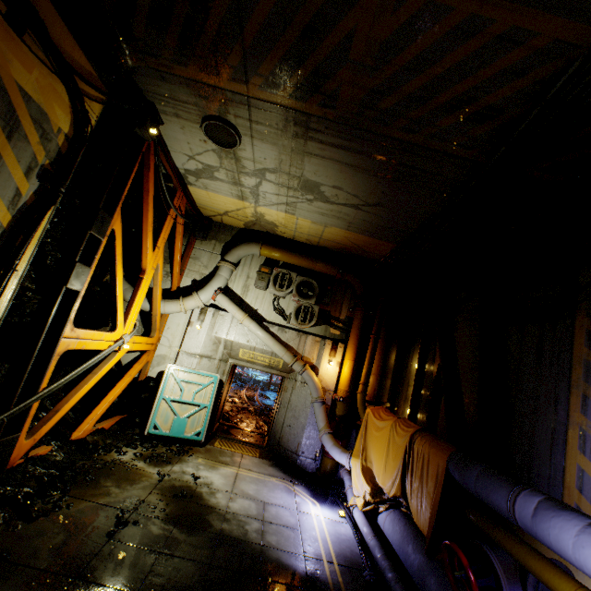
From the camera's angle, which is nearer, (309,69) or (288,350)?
(309,69)

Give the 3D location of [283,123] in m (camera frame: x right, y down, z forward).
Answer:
(-0.21, -3.13, 5.38)

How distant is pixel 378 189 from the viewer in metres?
6.52

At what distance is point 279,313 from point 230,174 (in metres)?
4.78

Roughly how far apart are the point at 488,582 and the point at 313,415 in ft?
19.6

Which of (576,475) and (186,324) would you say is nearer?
(576,475)

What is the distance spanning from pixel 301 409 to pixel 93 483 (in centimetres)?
567

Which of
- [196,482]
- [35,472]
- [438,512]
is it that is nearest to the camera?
[35,472]

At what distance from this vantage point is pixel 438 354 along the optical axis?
27.0 feet

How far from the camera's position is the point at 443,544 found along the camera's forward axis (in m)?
4.11

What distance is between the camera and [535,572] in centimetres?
319

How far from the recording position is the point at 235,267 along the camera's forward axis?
32.7 feet

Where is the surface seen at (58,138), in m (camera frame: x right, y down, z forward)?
(-3.33, -2.20, 4.16)

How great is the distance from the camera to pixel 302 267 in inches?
422

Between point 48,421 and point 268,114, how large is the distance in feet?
23.0

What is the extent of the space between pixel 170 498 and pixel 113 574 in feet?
6.64

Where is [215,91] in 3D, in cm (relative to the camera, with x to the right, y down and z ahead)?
(-138, -351, 509)

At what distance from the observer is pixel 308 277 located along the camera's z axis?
10.7 meters

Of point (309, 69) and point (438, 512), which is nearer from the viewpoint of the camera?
point (309, 69)

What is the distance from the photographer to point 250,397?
1812 centimetres

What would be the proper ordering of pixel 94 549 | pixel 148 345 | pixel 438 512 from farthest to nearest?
1. pixel 148 345
2. pixel 438 512
3. pixel 94 549

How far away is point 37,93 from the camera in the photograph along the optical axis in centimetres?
370

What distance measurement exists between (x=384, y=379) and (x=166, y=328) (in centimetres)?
733
